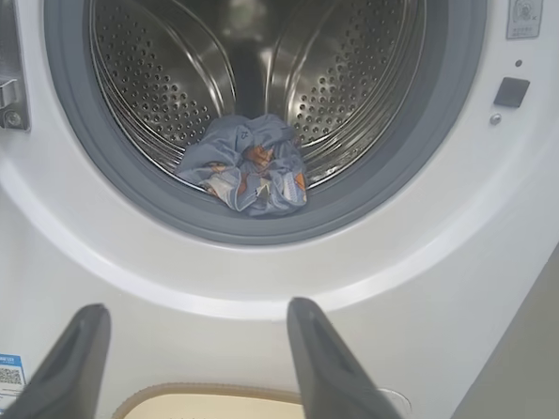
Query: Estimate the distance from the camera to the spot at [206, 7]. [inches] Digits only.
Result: 24.4
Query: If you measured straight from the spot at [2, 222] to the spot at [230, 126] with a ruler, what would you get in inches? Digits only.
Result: 10.7
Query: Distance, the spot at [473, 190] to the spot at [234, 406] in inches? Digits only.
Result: 12.2
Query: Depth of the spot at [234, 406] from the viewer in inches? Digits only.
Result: 18.4
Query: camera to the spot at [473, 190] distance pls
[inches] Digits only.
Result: 16.5
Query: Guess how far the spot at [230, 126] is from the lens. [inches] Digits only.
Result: 21.0
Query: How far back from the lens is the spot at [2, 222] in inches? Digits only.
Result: 14.3
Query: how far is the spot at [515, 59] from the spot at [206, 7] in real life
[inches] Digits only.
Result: 15.9
